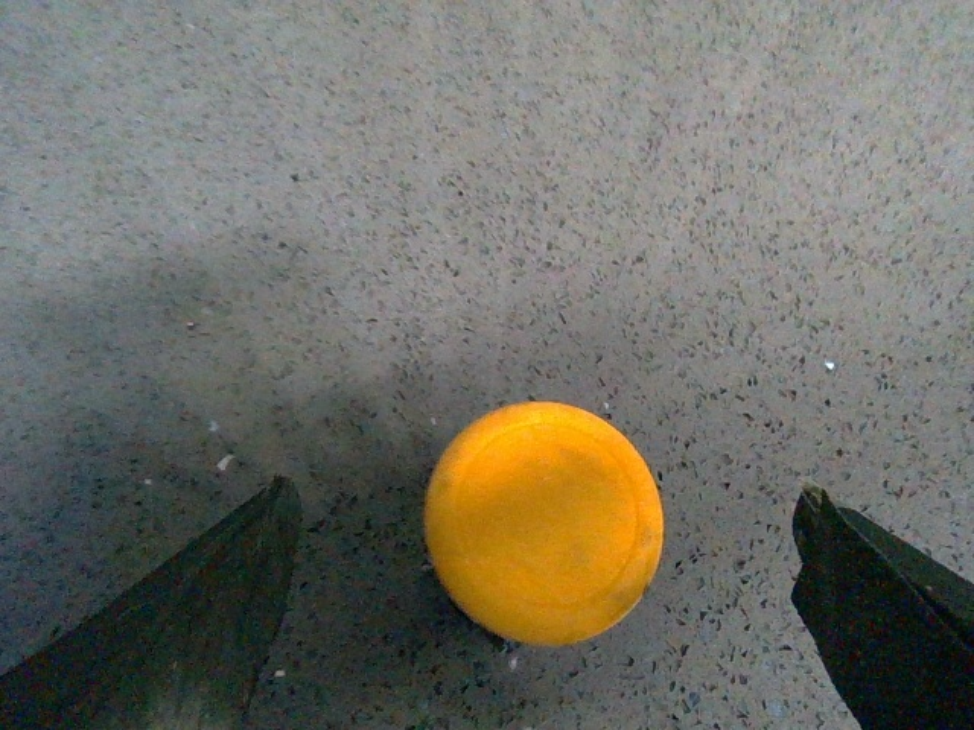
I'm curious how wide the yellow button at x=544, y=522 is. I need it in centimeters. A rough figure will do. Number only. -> 4
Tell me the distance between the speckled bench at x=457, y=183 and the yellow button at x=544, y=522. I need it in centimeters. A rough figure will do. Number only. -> 15
